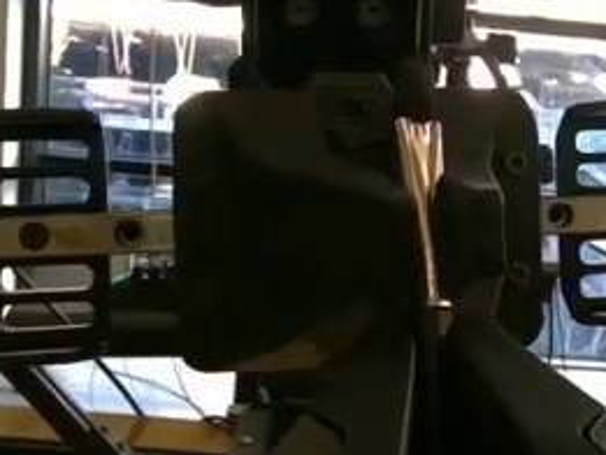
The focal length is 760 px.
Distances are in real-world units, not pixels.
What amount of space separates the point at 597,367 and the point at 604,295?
3.364 metres

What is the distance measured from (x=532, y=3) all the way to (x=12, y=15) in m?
2.271

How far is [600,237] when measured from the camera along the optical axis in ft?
0.620

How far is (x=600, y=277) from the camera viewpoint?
197mm

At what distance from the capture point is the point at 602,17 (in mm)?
3266

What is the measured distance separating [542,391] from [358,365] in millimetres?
20

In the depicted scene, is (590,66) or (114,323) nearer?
(114,323)

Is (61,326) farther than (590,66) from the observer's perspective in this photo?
No

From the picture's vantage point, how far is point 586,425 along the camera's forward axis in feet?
0.229

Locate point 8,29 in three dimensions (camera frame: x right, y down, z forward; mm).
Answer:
(-1239, -842, 3276)

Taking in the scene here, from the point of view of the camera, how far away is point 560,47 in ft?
10.867

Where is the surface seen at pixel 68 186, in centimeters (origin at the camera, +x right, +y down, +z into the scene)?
(-5.8, -1.0, 19.5)

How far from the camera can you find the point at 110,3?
3.464 metres

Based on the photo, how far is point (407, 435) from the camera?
0.070 meters

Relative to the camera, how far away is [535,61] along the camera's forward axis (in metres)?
3.338

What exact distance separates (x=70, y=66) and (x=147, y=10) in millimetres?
443

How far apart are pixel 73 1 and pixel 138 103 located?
53.4 cm

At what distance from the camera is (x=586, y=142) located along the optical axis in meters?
0.195

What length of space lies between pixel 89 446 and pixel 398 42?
1.705ft

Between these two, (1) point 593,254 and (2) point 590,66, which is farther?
(2) point 590,66

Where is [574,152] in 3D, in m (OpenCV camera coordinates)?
(0.073, -0.020, 0.196)
